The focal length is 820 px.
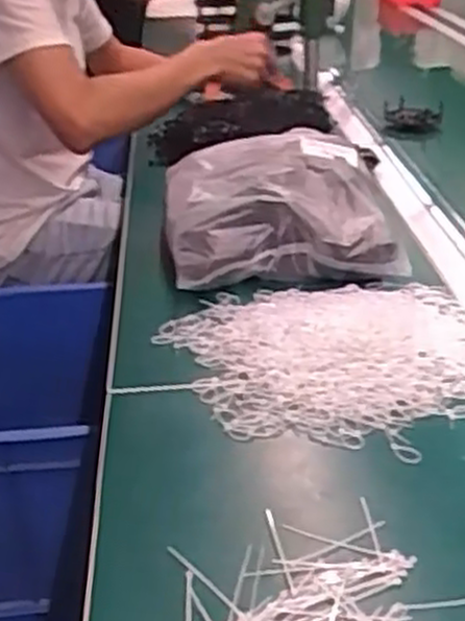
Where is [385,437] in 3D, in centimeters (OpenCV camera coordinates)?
(11.8, 9.9, 62.4)

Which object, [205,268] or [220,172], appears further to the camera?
[220,172]

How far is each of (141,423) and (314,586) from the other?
22.9 cm

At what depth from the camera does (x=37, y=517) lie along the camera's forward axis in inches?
39.16

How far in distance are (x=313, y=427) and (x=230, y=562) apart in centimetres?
16.4

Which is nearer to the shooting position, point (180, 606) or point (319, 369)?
point (180, 606)

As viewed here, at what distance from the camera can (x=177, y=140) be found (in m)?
1.252

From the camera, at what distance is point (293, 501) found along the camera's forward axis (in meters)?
0.555

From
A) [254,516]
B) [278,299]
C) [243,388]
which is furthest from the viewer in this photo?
[278,299]

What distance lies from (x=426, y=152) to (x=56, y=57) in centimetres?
60.4

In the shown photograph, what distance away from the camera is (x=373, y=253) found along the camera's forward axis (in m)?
0.857

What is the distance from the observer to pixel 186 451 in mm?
620

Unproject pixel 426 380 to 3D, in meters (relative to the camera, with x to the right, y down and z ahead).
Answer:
(0.164, 0.060, 0.686)

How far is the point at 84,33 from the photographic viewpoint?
1.552 metres

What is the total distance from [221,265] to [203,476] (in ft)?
0.956

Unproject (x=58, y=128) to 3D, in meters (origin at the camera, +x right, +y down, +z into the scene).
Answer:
(-0.242, -0.247, 1.202)

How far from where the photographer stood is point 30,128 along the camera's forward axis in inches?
50.43

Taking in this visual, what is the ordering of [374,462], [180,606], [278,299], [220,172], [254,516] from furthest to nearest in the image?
[220,172] → [278,299] → [374,462] → [254,516] → [180,606]

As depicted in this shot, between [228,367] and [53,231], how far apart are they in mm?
724

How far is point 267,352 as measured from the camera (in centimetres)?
72.4

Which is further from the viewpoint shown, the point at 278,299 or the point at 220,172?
the point at 220,172

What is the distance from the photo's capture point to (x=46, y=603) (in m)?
1.054

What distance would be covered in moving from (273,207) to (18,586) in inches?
23.37
